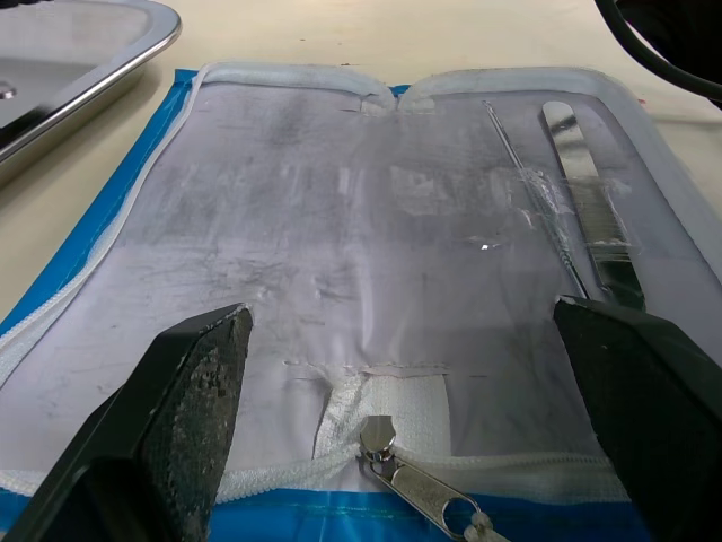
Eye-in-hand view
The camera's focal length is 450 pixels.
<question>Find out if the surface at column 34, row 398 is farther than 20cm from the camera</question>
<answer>No.</answer>
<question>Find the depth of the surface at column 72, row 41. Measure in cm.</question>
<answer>That's 24.4cm.</answer>
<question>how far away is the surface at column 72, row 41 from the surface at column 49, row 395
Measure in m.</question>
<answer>0.229m or so.</answer>
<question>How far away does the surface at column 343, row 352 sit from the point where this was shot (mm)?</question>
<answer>Close to 107mm.</answer>
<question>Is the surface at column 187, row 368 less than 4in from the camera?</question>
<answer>Yes.</answer>
